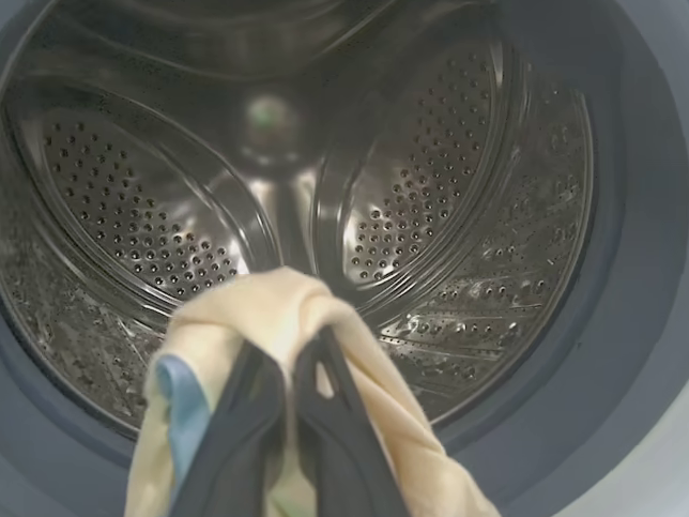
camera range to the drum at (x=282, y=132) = 45 centimeters.
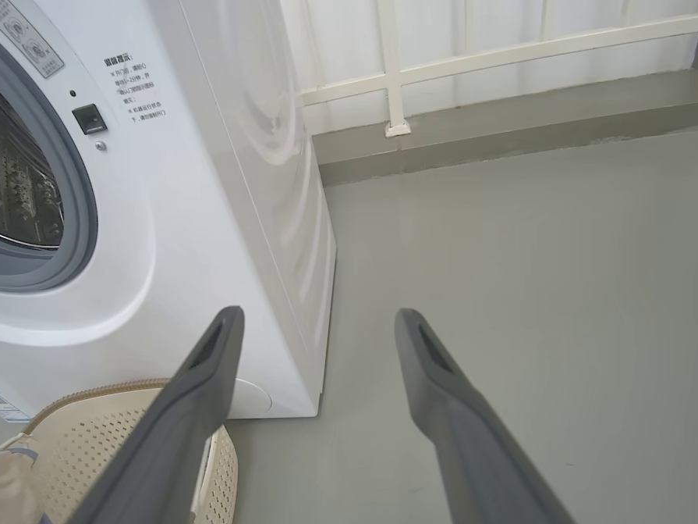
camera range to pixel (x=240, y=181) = 34 centimeters.
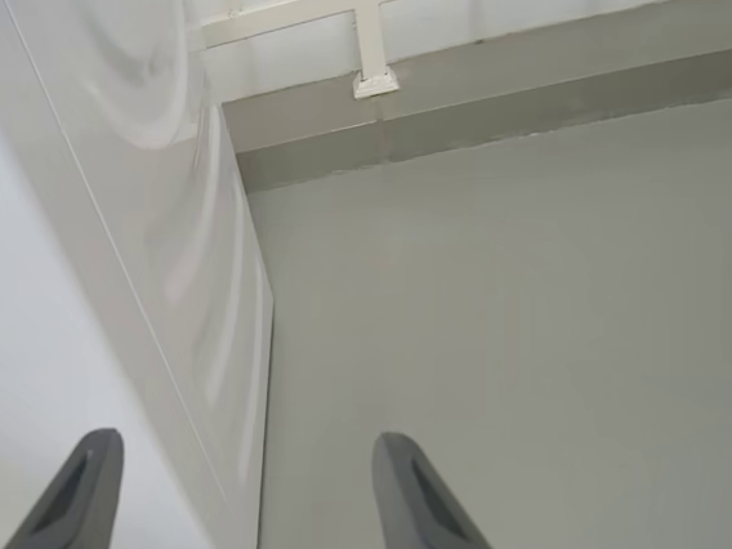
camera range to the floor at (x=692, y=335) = 65 centimeters.
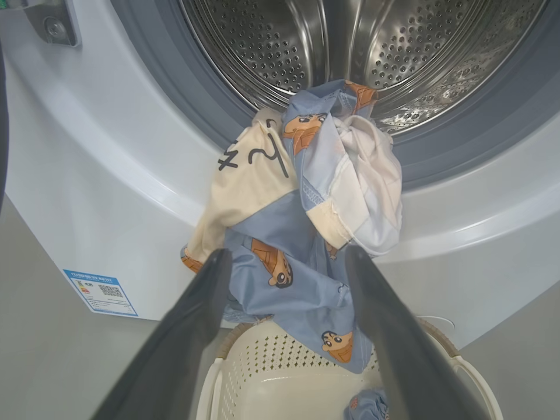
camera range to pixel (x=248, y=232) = 22 centimeters.
